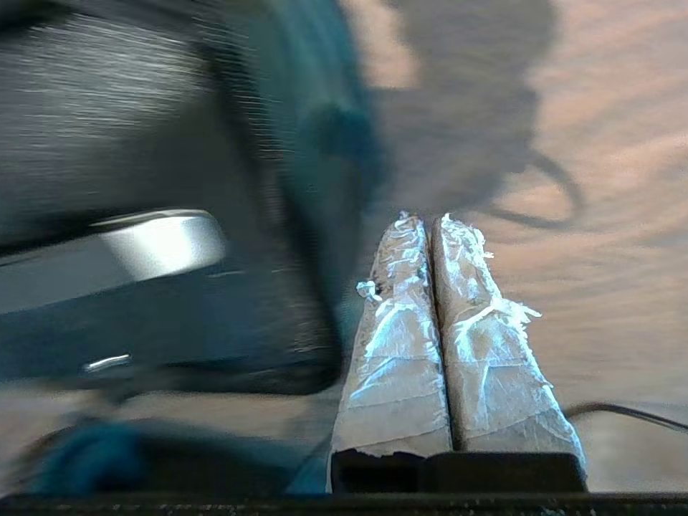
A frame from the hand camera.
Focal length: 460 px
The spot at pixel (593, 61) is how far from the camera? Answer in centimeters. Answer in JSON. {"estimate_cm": 27.1}
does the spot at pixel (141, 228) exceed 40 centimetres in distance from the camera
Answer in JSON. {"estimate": false}
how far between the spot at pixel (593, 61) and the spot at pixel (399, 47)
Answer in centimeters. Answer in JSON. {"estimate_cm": 11.9}
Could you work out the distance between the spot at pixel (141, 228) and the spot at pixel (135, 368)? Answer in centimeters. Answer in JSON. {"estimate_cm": 8.3}
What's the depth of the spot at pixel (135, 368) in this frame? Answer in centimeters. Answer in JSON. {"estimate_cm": 22.9}
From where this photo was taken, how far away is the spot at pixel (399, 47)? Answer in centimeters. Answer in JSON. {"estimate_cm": 28.1}
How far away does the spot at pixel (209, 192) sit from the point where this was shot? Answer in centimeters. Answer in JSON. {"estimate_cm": 17.3}
